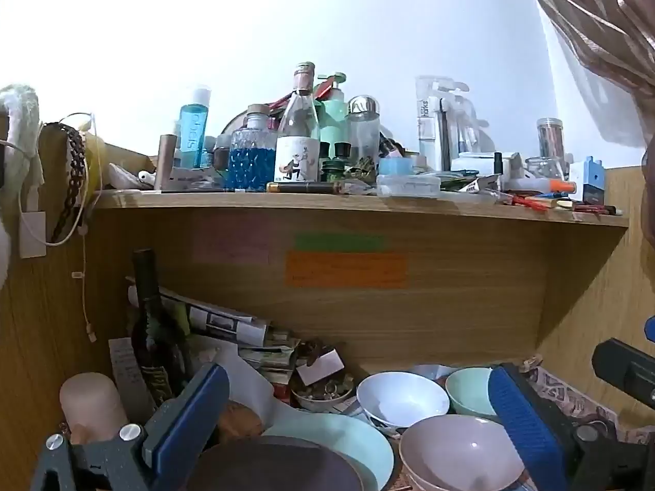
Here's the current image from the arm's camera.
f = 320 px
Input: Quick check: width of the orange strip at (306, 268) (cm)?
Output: 6 centimeters
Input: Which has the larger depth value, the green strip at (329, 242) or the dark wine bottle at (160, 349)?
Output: the green strip
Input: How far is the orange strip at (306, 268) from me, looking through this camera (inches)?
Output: 21 inches
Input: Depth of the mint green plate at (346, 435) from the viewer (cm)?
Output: 42 centimeters
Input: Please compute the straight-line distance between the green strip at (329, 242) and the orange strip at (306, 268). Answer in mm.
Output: 58 millimeters
